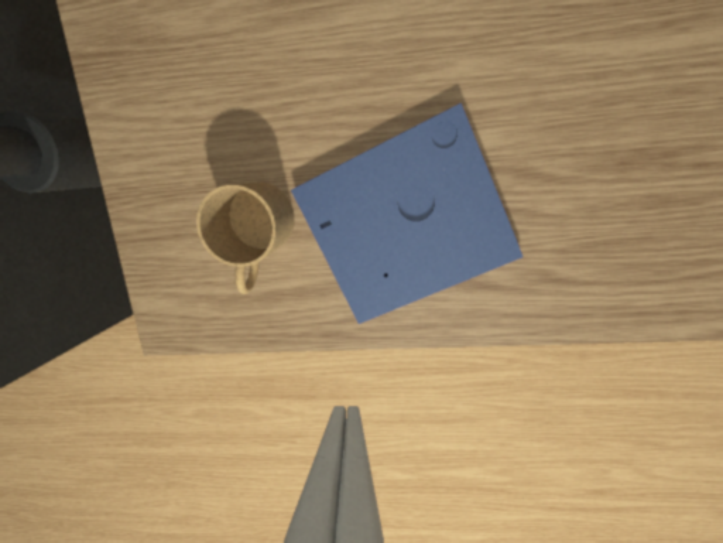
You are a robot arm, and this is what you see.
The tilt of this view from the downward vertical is 17°.
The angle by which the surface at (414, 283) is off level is 0°.
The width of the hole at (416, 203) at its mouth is 0.04 m.
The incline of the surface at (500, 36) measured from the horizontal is 0°.
